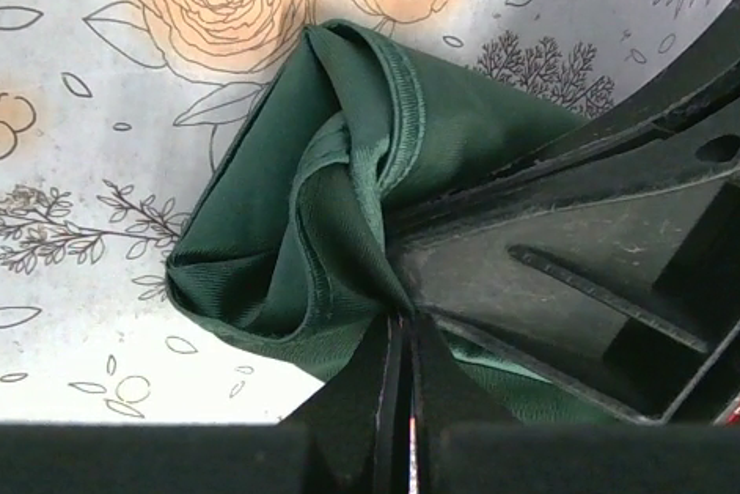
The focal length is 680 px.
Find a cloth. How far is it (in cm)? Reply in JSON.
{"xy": [384, 125], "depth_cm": 12.9}
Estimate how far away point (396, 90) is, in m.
0.132
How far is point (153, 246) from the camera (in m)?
0.144
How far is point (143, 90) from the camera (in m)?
0.132
